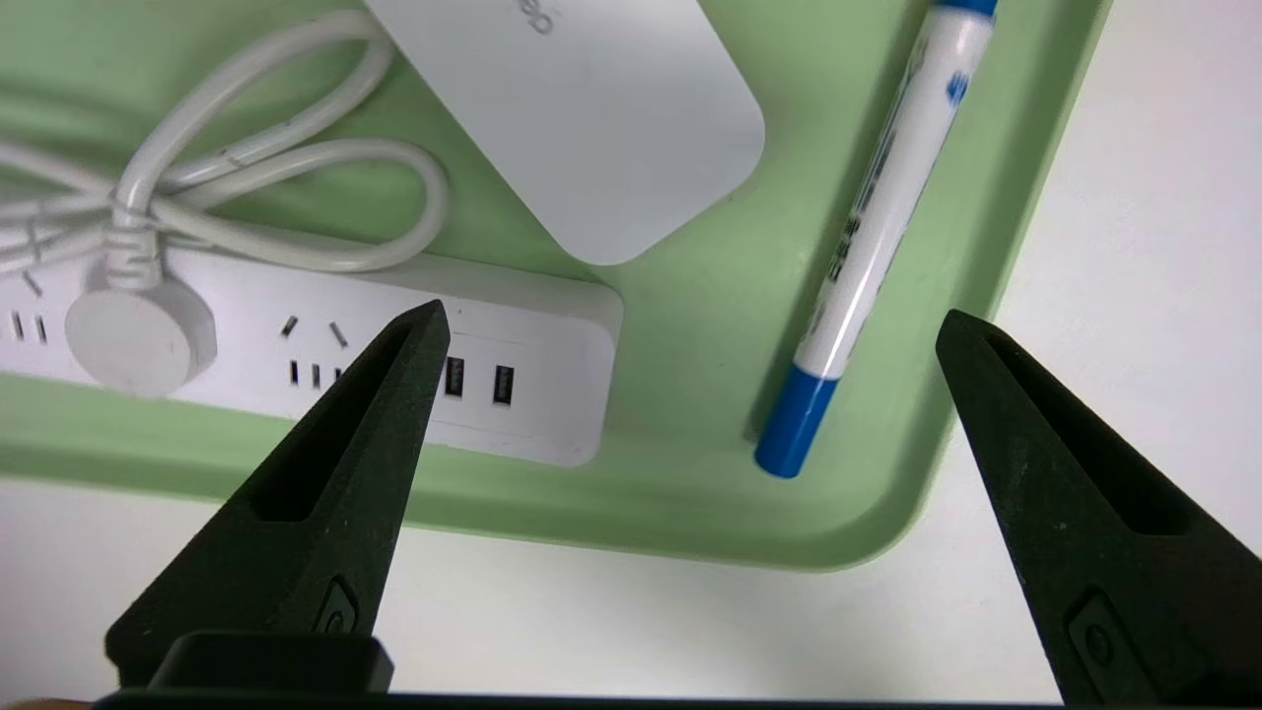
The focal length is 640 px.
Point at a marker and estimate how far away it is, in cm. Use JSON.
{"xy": [952, 40], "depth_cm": 15.4}
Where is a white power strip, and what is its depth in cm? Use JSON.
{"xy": [536, 323], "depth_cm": 17.3}
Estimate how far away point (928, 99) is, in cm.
16.0
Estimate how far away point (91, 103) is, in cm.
18.3
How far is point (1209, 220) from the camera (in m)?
0.186
